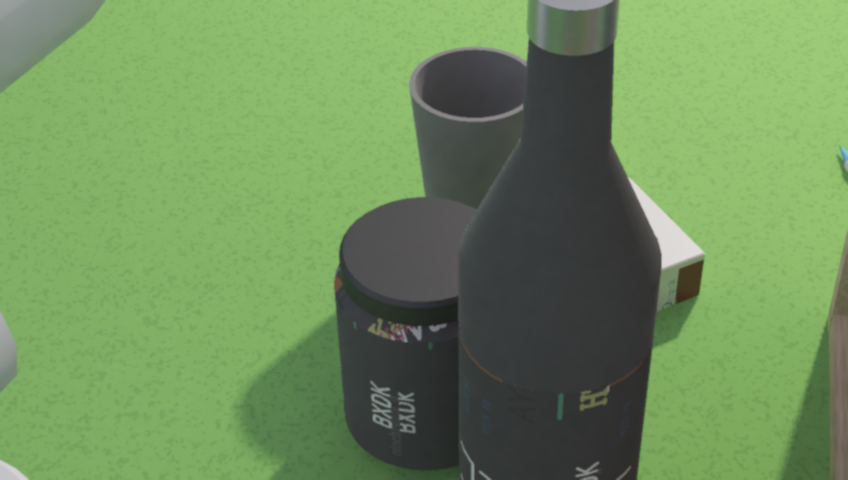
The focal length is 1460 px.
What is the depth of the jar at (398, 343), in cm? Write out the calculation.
Actual size ≈ 12.9 cm
Endpoints: (390, 464), (408, 198)
Size in the image = √((408 - 390)² + (464 - 198)²) = 267 px
Distance = focal length · actual size / size in the image = 1460 · 12.9 / 267 = 70.5 cm
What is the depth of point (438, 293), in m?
0.638
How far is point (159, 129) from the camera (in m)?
0.922
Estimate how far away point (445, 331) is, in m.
0.644
